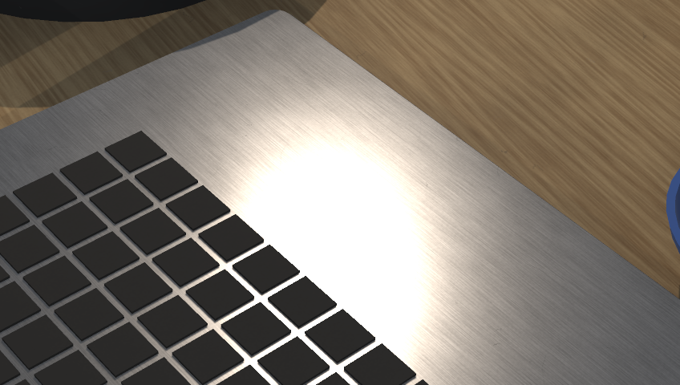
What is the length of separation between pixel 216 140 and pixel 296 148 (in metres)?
0.029

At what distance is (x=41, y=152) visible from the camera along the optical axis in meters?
0.512

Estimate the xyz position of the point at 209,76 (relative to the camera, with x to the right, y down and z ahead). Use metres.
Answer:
(-0.050, -0.045, 0.549)

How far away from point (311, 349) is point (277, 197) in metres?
0.072

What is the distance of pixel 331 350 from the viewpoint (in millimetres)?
447

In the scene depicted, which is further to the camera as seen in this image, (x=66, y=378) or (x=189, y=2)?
(x=189, y=2)

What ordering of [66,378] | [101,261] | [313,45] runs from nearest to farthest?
[66,378] → [101,261] → [313,45]

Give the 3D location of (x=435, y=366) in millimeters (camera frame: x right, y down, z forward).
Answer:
(30, 54, 445)

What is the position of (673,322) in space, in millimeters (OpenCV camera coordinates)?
(109, 42, 463)

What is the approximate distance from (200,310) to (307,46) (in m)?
0.148

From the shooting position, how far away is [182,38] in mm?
587

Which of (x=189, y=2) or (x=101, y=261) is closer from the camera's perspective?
(x=101, y=261)

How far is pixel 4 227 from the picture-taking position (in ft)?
1.581

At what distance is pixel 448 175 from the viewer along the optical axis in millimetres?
512

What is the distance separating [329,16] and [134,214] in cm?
15.5

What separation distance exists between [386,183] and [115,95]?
0.111m

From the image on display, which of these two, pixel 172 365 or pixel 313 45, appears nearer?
pixel 172 365

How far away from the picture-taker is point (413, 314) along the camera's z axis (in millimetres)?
461

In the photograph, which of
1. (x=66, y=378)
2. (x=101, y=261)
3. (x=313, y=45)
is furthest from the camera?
(x=313, y=45)

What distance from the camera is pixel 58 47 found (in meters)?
0.579

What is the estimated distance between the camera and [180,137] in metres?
0.522

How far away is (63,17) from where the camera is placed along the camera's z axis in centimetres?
58.8

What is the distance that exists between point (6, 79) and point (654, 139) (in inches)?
10.06
